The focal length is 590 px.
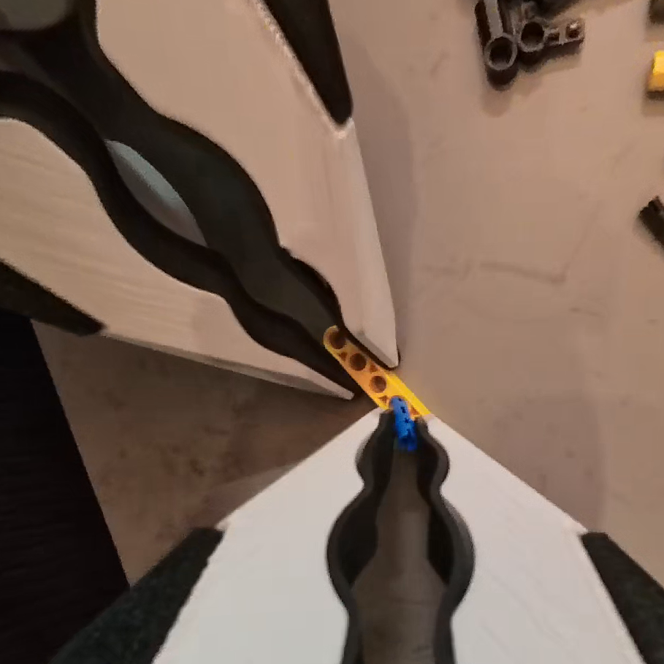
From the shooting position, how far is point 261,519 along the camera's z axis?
0.10 metres

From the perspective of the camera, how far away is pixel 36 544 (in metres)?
0.18

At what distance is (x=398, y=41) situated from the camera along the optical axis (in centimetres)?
16.4

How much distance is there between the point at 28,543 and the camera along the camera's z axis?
0.18m

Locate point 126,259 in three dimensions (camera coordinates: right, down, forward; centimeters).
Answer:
(-3.8, -1.0, 12.3)

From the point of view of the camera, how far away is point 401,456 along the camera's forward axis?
0.545 feet

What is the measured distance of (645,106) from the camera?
0.479ft

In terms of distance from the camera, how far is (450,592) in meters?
0.09

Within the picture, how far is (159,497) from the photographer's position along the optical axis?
192 mm

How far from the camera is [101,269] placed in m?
0.12
